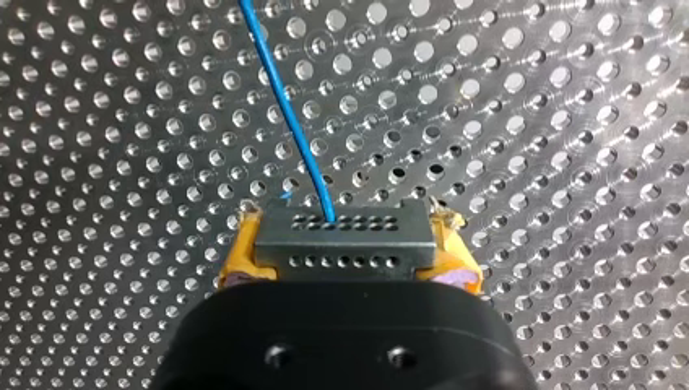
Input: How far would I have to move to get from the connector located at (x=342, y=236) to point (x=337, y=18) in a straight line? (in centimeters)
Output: 15.1
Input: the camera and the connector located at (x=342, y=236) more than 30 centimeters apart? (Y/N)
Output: N.
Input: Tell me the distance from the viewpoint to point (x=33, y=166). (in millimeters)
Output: 300
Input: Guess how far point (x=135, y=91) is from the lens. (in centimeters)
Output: 27.0
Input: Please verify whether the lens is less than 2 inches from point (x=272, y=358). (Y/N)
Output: N.
